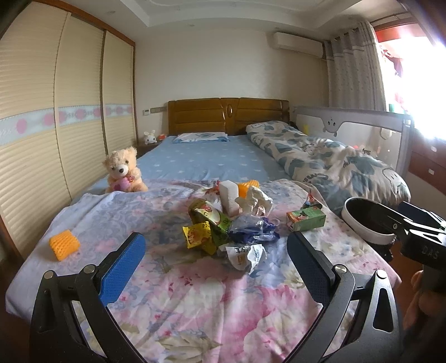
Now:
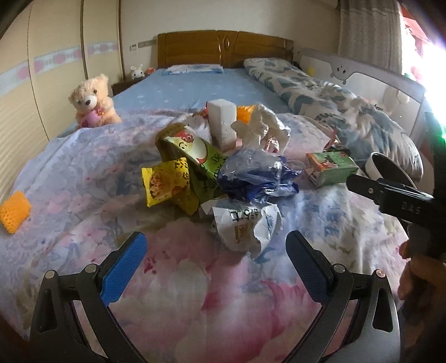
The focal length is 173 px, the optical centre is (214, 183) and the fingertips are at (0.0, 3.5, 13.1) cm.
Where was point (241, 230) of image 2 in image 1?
[241, 258]
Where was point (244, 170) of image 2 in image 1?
[242, 226]
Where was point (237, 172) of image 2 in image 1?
[238, 228]
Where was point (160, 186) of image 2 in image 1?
[193, 237]
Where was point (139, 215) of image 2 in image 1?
[177, 255]
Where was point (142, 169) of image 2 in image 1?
[182, 228]
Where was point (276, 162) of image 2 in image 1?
[259, 221]
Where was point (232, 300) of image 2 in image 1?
[238, 296]
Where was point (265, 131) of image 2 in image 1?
[255, 203]
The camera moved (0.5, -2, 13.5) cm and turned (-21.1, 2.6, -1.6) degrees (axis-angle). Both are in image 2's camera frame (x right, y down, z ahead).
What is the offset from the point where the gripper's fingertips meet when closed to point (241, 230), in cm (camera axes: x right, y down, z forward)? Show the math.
Match in image 1: (241, 258)
Lens distortion: too large to triangulate
Estimated depth ≈ 13.8 cm
Right of the camera ≈ 2.2 cm
Down from the camera ≈ 3.9 cm
Offset = (right, down, depth) − fingertips = (2.2, 3.9, 13.8) − (0.0, 3.5, 13.1) = (2.2, 0.4, 0.7) cm
Between the fingers? maybe
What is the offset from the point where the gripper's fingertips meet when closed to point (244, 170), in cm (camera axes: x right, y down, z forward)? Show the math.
Match in image 1: (242, 226)
Lens distortion: too large to triangulate
Estimated depth ≈ 15.3 cm
Right of the camera = (x − centre x) × depth ÷ focal length = (244 − 214) × 15.3 ÷ 173 = 2.7 cm
Down from the camera = (y − centre y) × depth ÷ focal length = (170 − 183) × 15.3 ÷ 173 = -1.1 cm
Offset = (right, down, depth) − fingertips = (2.7, -1.1, 15.3) − (0.0, 3.5, 13.1) = (2.7, -4.6, 2.2) cm
Between the fingers? no
